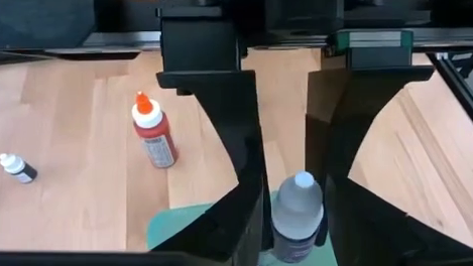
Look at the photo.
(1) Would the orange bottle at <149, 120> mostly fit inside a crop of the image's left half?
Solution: yes
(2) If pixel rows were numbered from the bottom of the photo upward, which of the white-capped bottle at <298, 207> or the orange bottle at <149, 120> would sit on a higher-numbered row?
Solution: the orange bottle
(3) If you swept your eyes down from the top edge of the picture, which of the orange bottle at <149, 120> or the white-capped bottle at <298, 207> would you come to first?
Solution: the orange bottle
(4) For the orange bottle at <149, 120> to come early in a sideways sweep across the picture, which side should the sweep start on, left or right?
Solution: left
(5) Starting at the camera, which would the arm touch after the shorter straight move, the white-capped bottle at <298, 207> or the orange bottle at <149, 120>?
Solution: the white-capped bottle
